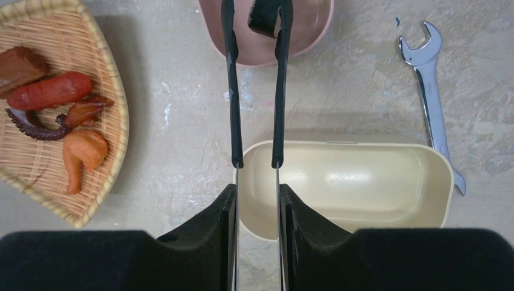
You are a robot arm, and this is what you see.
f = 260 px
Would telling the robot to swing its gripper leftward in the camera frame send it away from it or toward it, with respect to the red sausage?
toward it

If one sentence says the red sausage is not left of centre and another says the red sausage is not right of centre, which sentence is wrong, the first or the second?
the first

